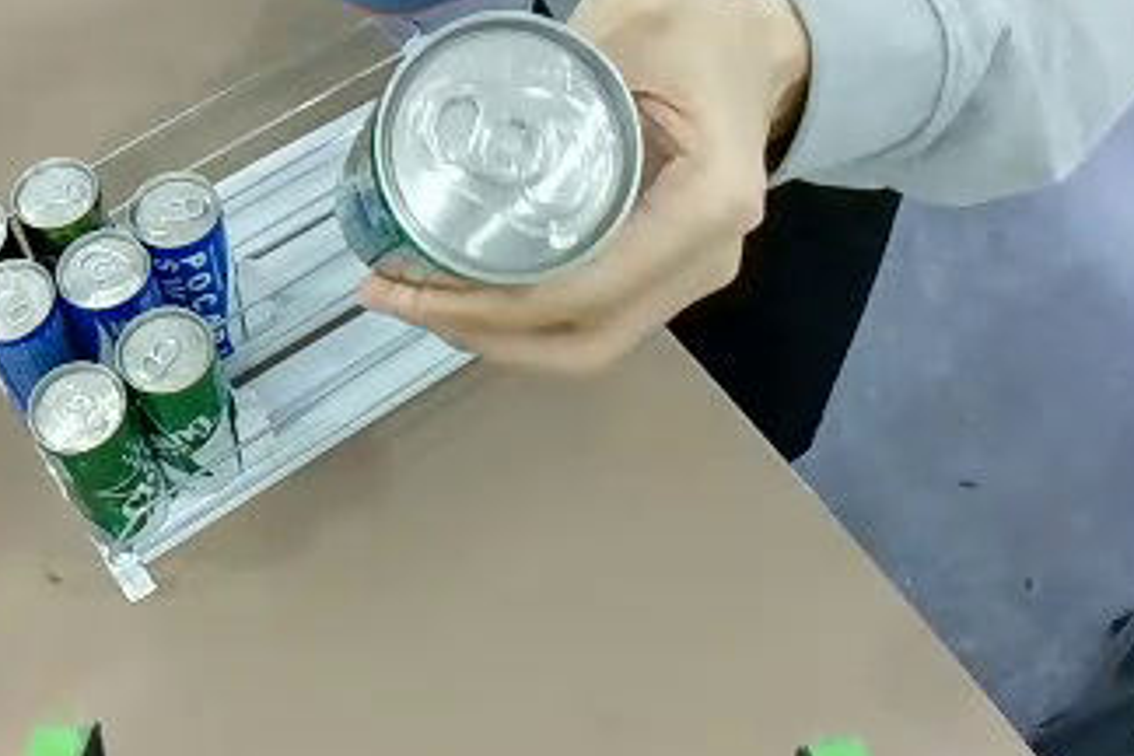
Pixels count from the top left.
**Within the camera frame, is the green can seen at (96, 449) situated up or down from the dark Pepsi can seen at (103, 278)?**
down

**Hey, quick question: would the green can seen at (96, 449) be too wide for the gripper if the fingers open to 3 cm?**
yes

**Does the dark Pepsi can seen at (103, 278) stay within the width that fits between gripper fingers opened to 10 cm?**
yes

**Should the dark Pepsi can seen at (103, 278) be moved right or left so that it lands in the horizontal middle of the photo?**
right

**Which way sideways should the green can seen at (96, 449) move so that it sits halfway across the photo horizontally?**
right

